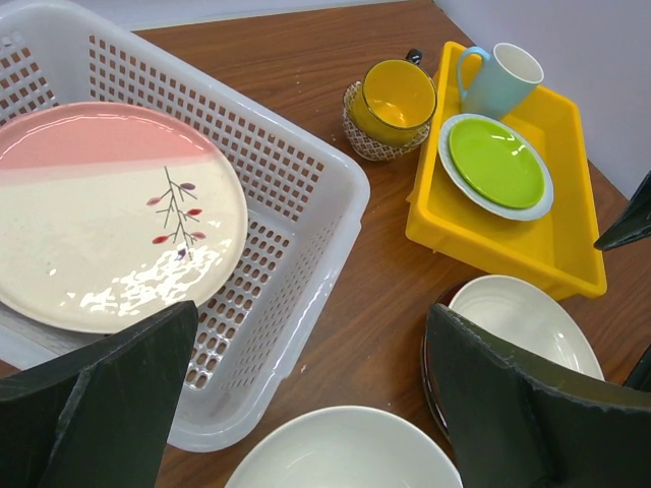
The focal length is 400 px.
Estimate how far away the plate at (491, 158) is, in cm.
53.6
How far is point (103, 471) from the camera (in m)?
0.09
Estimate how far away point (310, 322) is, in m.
0.28
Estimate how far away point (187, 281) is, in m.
0.32
